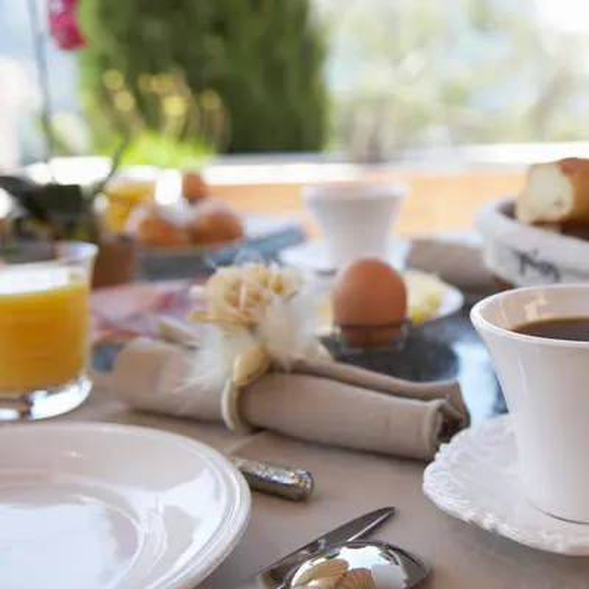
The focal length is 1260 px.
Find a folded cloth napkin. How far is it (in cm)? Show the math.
Position in the image: (296, 399)
Endpoints: (93, 376), (467, 423)
Apparent span = sqrt((467 - 93)^2 + (423 - 376)^2) = 377 px
True span: about 21.0 cm
Depth = focal length * true span / apparent span = 1260 * 21.0 / 377 = 70.2 cm
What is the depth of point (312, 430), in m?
0.691
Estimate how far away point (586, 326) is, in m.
0.617
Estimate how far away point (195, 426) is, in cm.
72.7
